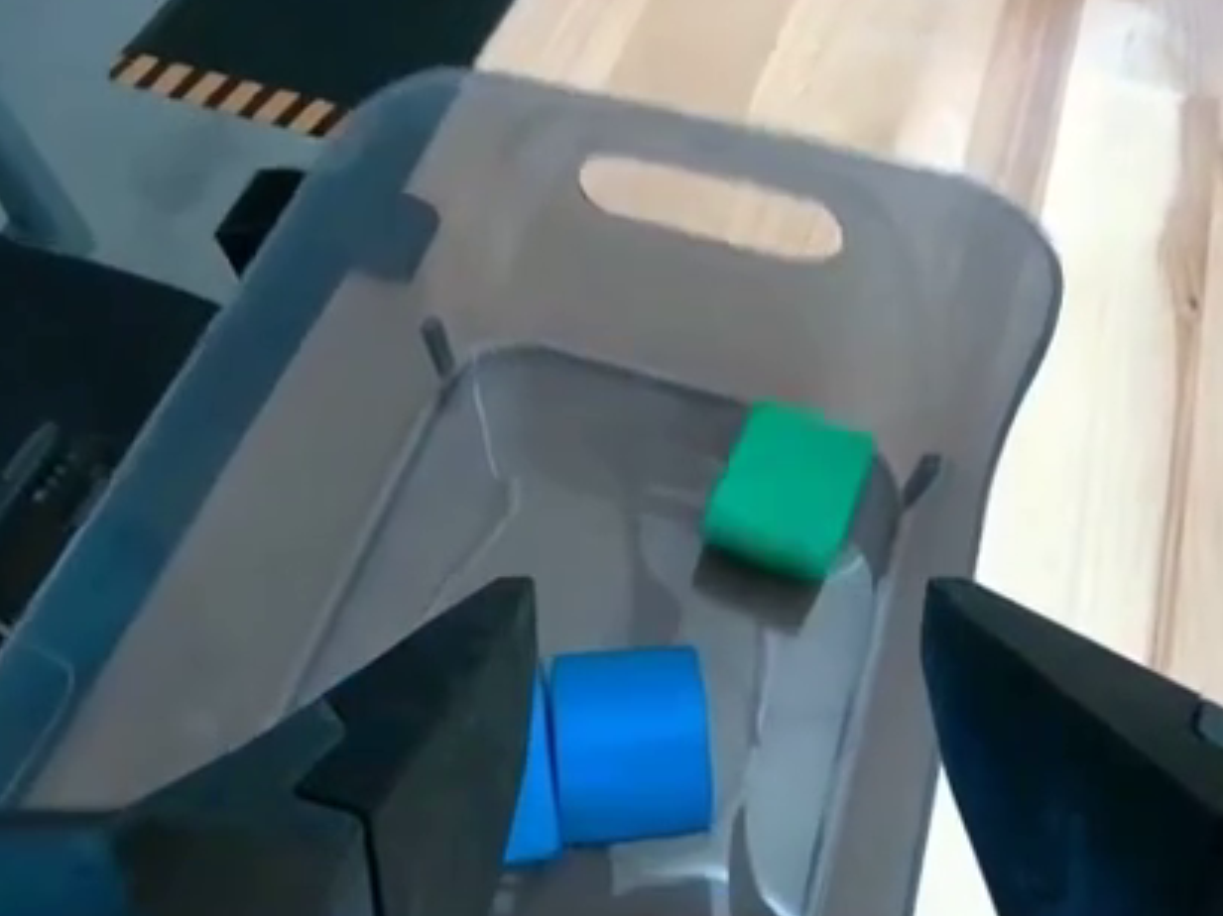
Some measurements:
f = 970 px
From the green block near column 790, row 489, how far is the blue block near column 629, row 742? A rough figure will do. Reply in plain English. distance from the green block near column 790, row 489 to the blue block near column 629, row 742 is roughly 64 millimeters
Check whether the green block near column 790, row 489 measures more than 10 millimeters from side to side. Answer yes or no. Yes.
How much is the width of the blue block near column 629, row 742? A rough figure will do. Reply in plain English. The width across the blue block near column 629, row 742 works out to 30 millimeters.
